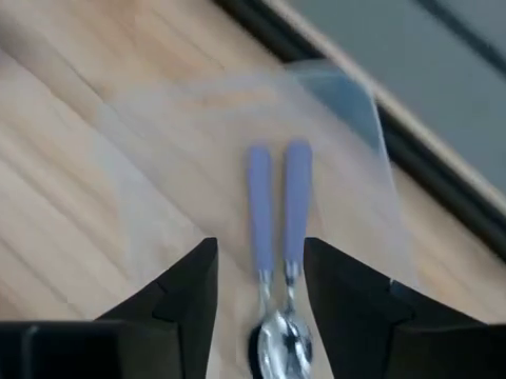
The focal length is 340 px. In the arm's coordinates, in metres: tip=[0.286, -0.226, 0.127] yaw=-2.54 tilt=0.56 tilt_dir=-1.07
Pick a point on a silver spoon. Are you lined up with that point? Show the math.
Silver spoon: at (284, 342)
Going straight down, the gripper lands at: (238, 255)
Gap right in the image ≈ 0.032 m
Gap up in the image ≈ -0.059 m
Image right, in the arm's axes = (cos(yaw), sin(yaw)) = (cos(-2.54), sin(-2.54)) = (-0.824, -0.566)
Image up, in the arm's axes = (-sin(yaw), cos(yaw)) = (0.566, -0.824)
Move = gap right × image right + gap up × image up = 0.032 × (-0.824, -0.566) + (-0.059) × (0.566, -0.824) = (-0.060, 0.031) m
Goal = tip + move = (0.286, -0.226) + (-0.060, 0.031) = (0.226, -0.195) m
Distance to move = √((-0.060)² + 0.031²) = 0.068 m
Lined up (within 0.02 m)? 0.068 ≥ 0.02, so no
